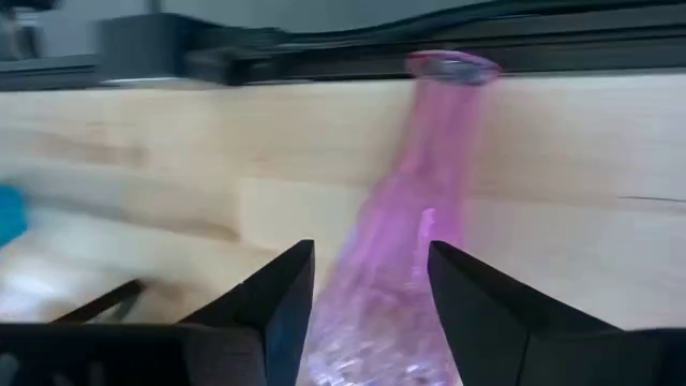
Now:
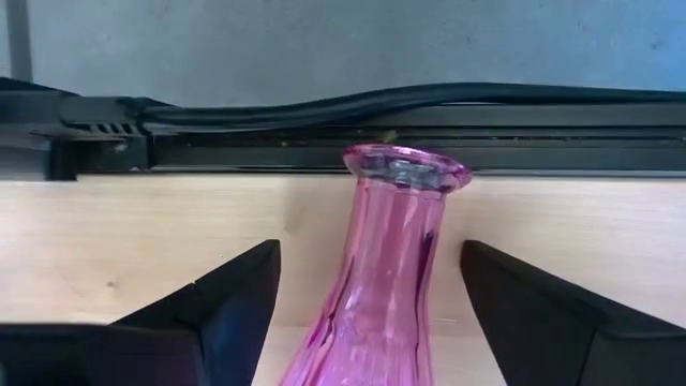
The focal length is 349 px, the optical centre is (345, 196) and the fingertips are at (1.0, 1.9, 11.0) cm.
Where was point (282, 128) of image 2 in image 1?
[366, 44]
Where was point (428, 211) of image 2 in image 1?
[468, 101]
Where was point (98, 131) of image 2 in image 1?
[255, 51]
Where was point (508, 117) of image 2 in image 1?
[541, 26]
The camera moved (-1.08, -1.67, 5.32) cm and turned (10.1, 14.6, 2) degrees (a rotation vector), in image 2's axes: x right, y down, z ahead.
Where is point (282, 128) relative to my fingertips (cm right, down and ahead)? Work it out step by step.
Match in image 1: (366, 44)
Lens distortion: small, but the shift is too small to rely on once the turn is undone
Depth by eye ≈ 10.3 cm
Right of the camera = (x - centre x) × depth / focal length = (282 - 345) × 10.3 / 349 = -1.9 cm
Down from the camera = (y - centre y) × depth / focal length = (128 - 196) × 10.3 / 349 = -2.0 cm
From the fingertips = (right, down, depth) - fingertips = (-1.9, -2.0, 10.3) - (1.0, 1.9, 11.0) = (-2.9, -3.9, -0.7) cm
Is that point where the fingertips would close? no
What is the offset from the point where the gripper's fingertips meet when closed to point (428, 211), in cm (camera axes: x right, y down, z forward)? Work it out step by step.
Match in image 1: (468, 101)
Lens distortion: small
Without the rotation = (468, 101) rotated by (-10.1, -14.6, -2) degrees = (370, 166)
Disparity in x = 370 - 428 = -58 px
Pixels from centre = 370 - 345 = 25 px
Depth = (focal length × move right - pixels from centre × move ahead) / disparity = (349 × (-1.08) - 25 × 5.32) / (-58) = (-376.92 - 133) / (-58) = -509.92 / (-58) = 8.8 cm
Right of the camera = (x - centre x) × depth / focal length = (428 - 345) × 8.8 / 349 = 2.1 cm
Down from the camera = (y - centre y) × depth / focal length = (211 - 196) × 8.8 / 349 = 0.4 cm
From the fingertips = (right, down, depth) - fingertips = (2.1, 0.4, 8.8) - (1.0, 1.9, 11.0) = (1.1, -1.5, -2.2) cm
Is that point where the fingertips would close? no
